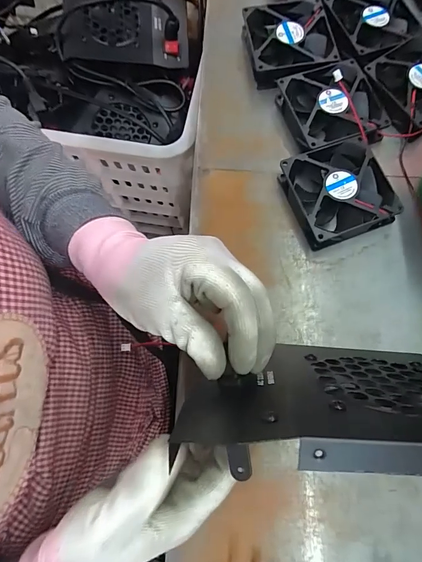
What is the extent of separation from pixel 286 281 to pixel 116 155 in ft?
1.020

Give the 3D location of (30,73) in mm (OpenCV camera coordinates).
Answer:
(-317, -372, 684)

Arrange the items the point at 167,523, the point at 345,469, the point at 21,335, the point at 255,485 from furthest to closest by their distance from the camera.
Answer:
the point at 255,485
the point at 21,335
the point at 167,523
the point at 345,469

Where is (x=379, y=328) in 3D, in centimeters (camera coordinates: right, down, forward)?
(15.8, 4.5, 30.3)

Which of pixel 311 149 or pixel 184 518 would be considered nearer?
pixel 184 518

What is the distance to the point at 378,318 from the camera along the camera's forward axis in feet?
1.007

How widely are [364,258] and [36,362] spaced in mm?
291

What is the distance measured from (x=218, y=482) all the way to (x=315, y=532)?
0.407 feet

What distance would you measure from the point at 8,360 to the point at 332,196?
0.287m

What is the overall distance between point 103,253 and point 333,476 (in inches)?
9.87

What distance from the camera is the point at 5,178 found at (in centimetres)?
28.0

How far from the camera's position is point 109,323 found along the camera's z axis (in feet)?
1.209

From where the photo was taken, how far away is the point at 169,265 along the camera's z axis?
8.62 inches

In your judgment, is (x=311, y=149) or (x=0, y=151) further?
(x=311, y=149)

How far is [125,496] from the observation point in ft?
0.618

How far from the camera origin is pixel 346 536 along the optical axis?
258mm

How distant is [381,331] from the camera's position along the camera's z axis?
11.87 inches

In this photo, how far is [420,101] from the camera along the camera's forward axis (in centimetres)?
35.1

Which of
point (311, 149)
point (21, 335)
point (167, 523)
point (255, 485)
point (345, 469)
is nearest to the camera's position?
point (345, 469)

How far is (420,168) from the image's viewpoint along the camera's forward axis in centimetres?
34.8

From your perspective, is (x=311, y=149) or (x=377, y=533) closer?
(x=377, y=533)

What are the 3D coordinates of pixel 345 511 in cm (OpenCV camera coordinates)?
(10.9, 18.6, 26.3)

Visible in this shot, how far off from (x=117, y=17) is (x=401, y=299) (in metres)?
0.697
